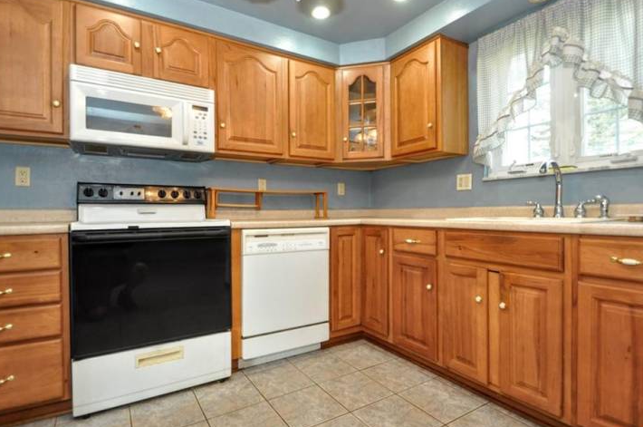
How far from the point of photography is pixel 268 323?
213cm

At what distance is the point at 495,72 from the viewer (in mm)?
2275

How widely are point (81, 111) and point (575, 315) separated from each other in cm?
256

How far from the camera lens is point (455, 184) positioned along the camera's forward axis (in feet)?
8.37

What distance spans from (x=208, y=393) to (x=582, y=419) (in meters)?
1.73

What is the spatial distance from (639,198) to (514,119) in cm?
83

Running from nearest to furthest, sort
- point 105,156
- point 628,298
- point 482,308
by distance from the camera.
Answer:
point 628,298
point 482,308
point 105,156

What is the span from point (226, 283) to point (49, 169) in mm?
1289

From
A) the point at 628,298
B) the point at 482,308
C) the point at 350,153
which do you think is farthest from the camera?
the point at 350,153

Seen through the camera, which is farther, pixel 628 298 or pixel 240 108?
pixel 240 108

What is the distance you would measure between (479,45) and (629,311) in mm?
1885

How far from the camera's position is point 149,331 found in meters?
1.72

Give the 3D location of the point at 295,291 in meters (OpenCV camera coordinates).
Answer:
(-0.18, 0.53, 2.23)

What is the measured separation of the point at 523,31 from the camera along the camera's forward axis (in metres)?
2.10

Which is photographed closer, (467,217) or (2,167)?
(2,167)

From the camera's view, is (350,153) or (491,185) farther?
(350,153)

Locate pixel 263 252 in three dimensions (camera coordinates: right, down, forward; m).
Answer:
(-0.37, 0.25, 2.11)

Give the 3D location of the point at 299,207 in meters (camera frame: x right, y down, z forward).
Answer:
(-0.20, -0.06, 2.92)

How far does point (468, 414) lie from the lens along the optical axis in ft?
5.35

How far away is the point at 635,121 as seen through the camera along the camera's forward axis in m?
1.69

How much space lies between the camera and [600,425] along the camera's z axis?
4.33 feet

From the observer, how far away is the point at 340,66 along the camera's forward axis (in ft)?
9.05

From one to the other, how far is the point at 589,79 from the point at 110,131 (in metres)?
2.59
